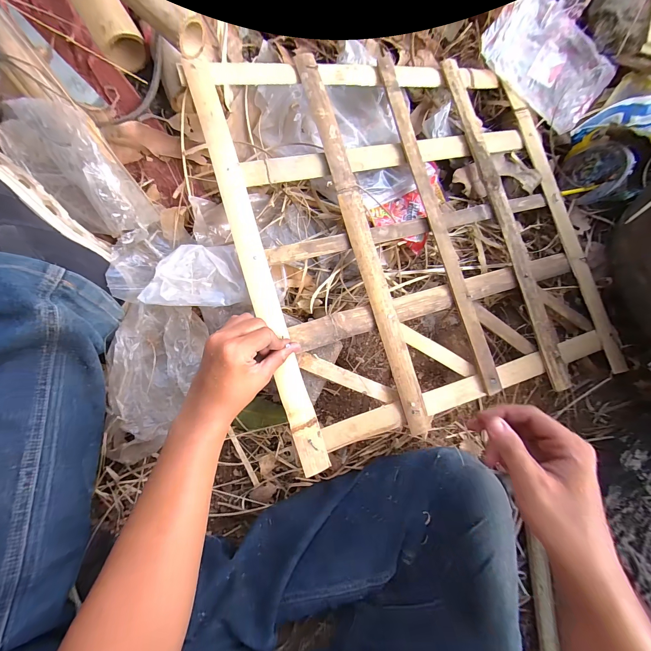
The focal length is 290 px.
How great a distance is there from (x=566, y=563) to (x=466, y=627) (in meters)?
0.144

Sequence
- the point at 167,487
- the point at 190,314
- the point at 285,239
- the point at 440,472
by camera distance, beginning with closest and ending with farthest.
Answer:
the point at 167,487 → the point at 440,472 → the point at 190,314 → the point at 285,239

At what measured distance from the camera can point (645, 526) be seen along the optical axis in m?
0.366

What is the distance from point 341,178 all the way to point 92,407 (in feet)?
1.354

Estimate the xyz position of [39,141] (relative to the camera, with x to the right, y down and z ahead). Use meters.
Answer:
(-0.330, -0.212, 0.338)

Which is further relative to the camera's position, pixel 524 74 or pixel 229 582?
pixel 524 74

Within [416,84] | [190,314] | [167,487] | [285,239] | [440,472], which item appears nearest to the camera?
[167,487]

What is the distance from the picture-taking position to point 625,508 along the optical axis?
0.389 m

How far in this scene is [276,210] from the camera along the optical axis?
0.430m

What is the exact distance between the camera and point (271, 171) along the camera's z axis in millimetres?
379

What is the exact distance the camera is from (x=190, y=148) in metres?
0.414

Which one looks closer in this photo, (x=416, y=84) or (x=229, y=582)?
(x=229, y=582)

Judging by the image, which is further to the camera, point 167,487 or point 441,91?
point 441,91

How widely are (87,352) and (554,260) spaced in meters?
0.649

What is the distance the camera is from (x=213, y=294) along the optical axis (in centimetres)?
35.7

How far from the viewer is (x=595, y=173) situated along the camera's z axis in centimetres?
48.0

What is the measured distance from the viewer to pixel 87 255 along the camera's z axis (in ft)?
1.129

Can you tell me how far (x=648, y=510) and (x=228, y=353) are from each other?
549 mm

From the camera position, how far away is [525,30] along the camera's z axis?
0.486 meters

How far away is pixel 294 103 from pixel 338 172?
0.167m

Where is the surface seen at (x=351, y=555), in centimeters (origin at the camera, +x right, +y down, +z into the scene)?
(3.0, 26.3, 33.5)

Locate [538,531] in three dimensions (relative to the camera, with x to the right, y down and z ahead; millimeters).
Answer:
(161, 156, 222)

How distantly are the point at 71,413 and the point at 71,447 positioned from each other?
35 mm
